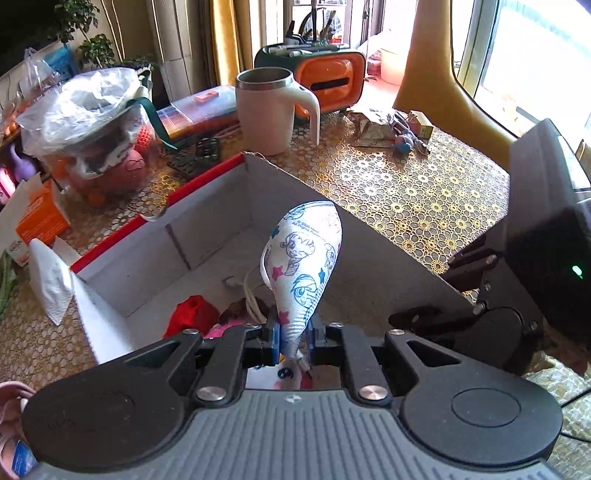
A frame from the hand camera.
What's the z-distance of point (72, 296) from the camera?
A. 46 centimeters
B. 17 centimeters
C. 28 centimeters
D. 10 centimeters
C

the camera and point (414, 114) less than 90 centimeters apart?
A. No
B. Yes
B

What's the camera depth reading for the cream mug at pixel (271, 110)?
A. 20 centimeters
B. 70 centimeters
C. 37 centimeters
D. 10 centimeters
C

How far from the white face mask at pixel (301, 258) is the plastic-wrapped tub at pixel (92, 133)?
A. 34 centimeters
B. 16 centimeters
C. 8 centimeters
A

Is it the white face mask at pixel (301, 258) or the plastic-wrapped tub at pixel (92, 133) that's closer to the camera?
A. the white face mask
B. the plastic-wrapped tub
A

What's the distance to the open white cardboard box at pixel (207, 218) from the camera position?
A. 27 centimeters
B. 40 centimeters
A

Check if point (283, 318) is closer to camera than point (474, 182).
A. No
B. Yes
B

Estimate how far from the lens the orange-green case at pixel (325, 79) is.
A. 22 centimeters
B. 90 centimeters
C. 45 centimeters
C

